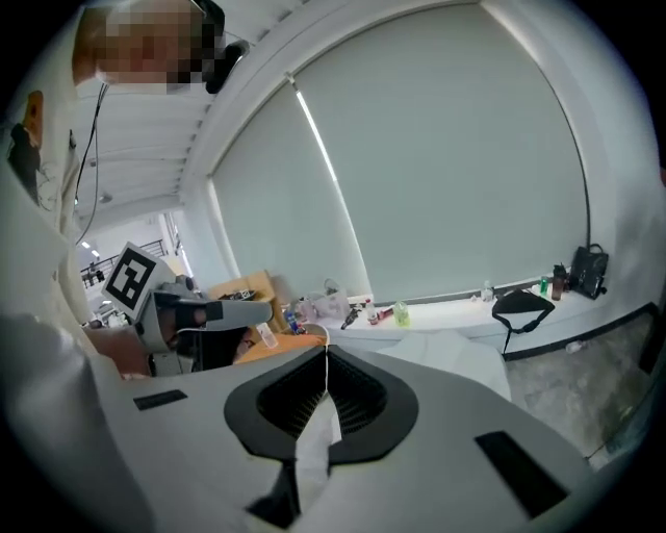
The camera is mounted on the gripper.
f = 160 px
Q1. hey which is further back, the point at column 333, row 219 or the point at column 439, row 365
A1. the point at column 333, row 219

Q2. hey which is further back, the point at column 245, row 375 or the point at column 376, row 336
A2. the point at column 376, row 336

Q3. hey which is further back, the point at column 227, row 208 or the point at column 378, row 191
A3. the point at column 227, row 208

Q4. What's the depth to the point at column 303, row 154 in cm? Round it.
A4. 103 centimetres

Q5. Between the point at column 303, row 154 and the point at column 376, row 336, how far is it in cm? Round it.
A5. 144 centimetres

